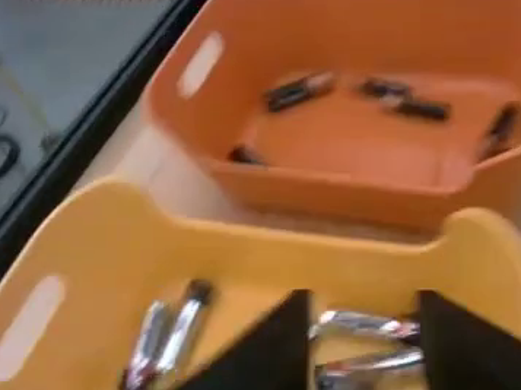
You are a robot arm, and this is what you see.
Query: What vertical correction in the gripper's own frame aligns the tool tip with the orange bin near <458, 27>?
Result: 7.2 centimeters up
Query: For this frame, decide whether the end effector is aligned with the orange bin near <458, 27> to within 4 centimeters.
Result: Nope
